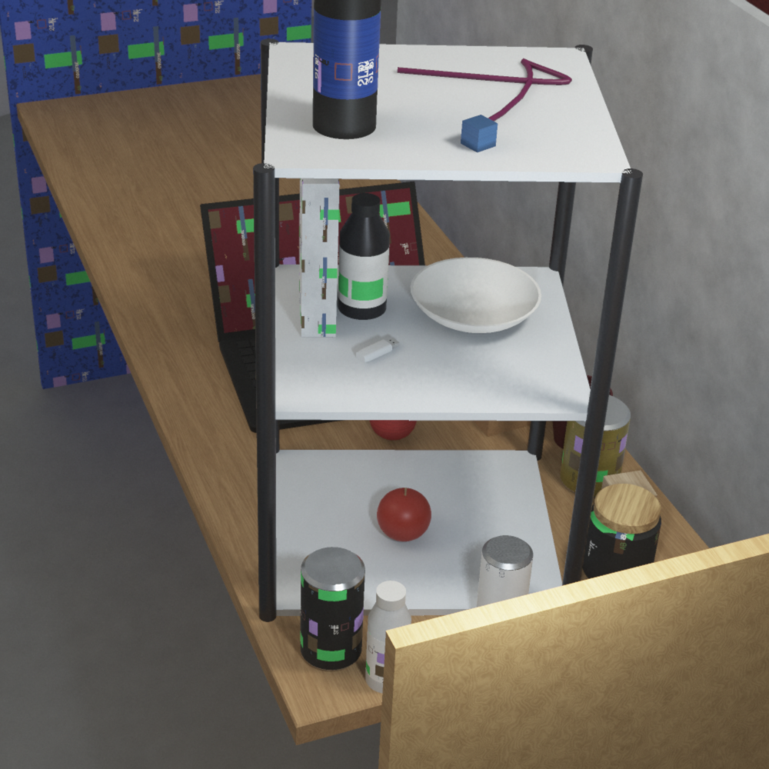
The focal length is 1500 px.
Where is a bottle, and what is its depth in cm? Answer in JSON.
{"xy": [364, 260], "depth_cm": 158.8}
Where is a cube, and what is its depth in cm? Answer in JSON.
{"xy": [479, 133], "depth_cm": 136.3}
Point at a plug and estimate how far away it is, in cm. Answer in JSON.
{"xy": [377, 350], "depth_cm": 156.8}
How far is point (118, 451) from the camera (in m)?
2.885
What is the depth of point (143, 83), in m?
2.754
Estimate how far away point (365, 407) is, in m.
1.499
